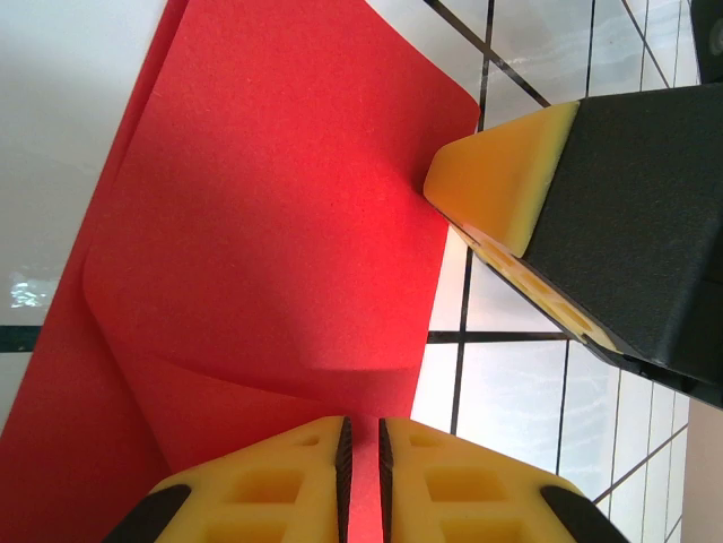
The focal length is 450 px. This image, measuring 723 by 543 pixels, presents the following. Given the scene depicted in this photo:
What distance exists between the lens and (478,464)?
0.07 m

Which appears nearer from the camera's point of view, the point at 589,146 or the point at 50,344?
the point at 50,344

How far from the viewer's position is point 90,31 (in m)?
0.07

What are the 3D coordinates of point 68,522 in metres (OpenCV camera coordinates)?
(-0.047, 0.040, 0.071)

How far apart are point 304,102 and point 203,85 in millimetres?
24

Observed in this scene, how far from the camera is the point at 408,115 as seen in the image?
0.13m

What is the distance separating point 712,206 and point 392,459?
0.08 metres

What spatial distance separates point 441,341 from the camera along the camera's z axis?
143mm

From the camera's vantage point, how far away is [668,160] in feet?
0.29

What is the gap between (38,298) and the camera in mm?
67

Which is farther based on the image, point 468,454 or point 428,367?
point 428,367

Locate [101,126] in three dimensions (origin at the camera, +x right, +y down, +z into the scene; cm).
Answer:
(-4.2, -2.4, 7.2)

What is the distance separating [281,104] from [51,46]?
42 mm

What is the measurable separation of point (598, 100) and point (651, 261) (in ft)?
0.12

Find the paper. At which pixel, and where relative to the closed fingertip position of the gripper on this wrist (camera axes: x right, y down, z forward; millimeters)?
(271,226), offset (-20, -44, 2)

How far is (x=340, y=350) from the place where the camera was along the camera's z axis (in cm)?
11.0

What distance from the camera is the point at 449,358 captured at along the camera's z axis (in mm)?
147

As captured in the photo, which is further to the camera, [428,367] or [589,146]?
[428,367]
